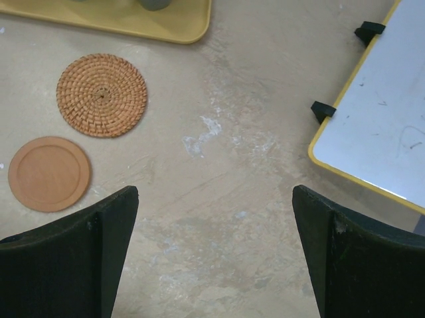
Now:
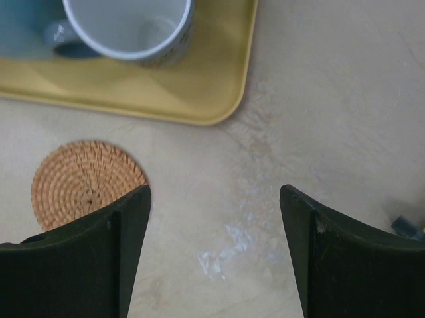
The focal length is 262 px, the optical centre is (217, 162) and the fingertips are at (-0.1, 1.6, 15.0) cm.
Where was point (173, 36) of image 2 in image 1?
out of view
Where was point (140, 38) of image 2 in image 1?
out of view
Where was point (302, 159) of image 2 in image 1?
[249, 71]
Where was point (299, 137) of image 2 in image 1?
[246, 57]
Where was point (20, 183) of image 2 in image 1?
[48, 84]
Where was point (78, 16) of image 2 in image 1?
out of view
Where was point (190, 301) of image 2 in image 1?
[177, 176]
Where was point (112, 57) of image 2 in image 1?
out of view
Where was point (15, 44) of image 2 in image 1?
out of view
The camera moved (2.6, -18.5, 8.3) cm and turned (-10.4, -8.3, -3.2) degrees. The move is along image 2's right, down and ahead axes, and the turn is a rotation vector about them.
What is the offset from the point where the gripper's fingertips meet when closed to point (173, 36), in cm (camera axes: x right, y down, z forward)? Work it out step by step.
In image 1: out of view, so can't triangulate
Depth: about 14.0 cm
Right of the camera = (x - centre x) * depth / focal length = (173 - 217) * 14.0 / 262 = -2.4 cm
Down from the camera = (y - centre y) * depth / focal length = (36 - 162) * 14.0 / 262 = -6.7 cm
From the fingertips = (right, down, depth) - fingertips = (-2.4, -6.7, 14.0) - (-0.1, 1.6, 15.0) = (-2.3, -8.3, -1.0) cm
Between the fingers? no
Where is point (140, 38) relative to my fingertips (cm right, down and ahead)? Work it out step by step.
In image 1: out of view, so can't triangulate
Depth: about 21.5 cm
Right of the camera: about -6.4 cm
Down from the camera: about -10.4 cm
From the fingertips = (right, down, depth) - fingertips = (-6.4, -10.4, 21.5) - (-0.1, 1.6, 15.0) = (-6.3, -12.0, 6.5) cm
Between the fingers? no
